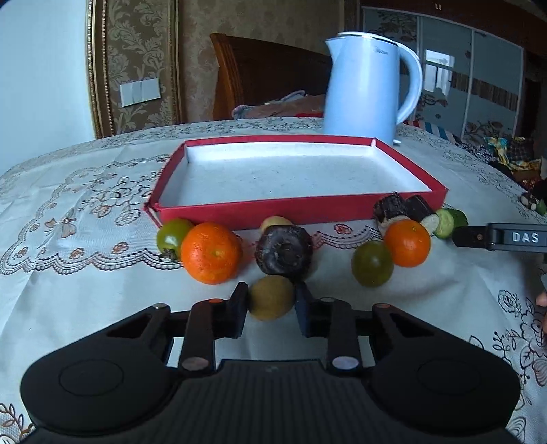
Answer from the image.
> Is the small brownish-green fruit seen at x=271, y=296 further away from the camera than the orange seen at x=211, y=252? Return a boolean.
false
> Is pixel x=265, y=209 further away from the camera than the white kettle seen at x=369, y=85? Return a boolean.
false
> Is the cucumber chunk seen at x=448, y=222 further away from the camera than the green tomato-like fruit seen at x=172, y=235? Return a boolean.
true
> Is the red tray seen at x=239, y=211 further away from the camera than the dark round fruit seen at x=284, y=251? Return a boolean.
true
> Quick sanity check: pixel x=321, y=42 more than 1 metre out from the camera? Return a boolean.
true
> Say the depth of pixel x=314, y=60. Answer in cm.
About 174.1 centimetres from the camera.
